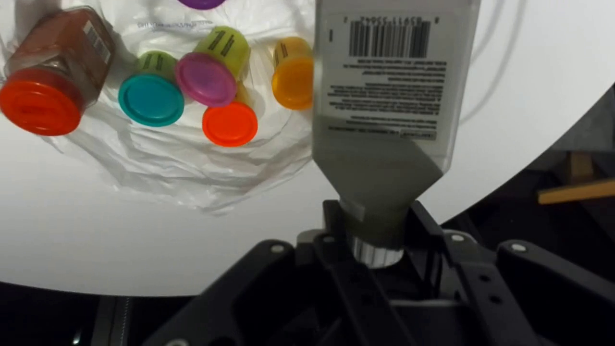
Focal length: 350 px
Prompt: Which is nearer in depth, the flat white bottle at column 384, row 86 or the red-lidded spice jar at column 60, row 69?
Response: flat white bottle

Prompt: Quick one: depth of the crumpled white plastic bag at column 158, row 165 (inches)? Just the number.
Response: 14.2

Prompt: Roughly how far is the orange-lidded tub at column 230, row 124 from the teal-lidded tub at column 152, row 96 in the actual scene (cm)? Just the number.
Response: 7.1

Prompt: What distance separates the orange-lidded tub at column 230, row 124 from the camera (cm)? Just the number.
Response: 33.2

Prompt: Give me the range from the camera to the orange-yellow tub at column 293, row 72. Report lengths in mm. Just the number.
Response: 299

